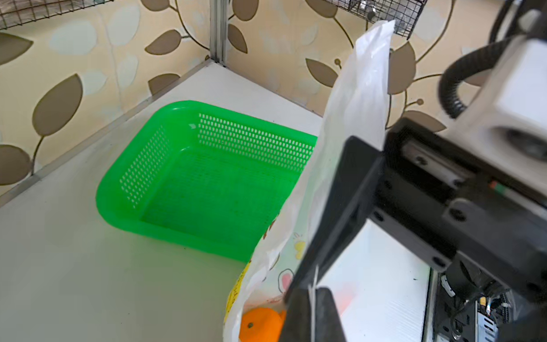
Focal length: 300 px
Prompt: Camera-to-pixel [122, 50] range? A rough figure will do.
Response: 62 cm or so.

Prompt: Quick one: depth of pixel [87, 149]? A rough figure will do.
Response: 63 cm.

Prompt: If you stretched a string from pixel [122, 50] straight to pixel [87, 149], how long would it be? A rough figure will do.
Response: About 19 cm, straight-line.

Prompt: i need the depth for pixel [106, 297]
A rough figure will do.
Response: The depth is 49 cm.

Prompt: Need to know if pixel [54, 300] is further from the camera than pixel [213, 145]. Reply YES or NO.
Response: NO.

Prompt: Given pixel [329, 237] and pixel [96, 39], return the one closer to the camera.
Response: The nearer one is pixel [329, 237].

